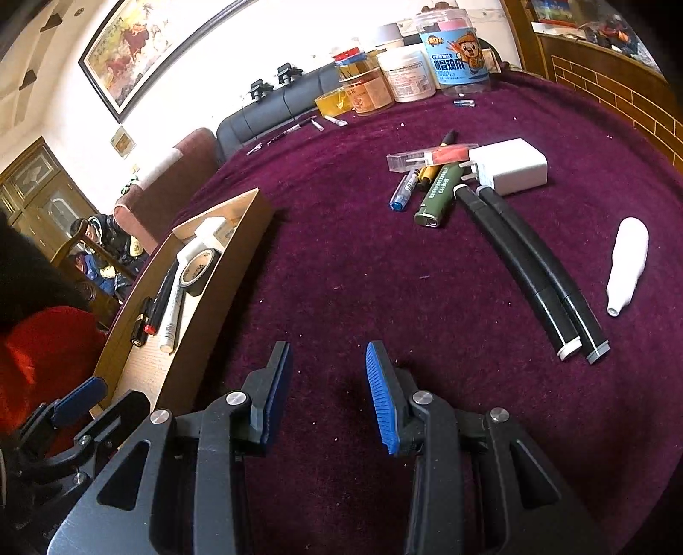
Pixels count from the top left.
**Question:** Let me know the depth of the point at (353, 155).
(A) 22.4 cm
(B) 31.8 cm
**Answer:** (B)

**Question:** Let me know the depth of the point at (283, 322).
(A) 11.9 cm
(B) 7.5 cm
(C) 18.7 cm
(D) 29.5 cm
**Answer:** (C)

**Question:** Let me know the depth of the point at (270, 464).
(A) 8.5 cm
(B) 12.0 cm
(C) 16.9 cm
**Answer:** (B)

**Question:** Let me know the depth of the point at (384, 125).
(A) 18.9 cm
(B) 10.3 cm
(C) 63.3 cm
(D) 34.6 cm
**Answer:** (D)

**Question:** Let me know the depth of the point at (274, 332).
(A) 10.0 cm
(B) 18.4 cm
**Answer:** (B)

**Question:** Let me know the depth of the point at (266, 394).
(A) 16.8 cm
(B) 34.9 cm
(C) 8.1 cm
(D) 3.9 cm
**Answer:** (C)

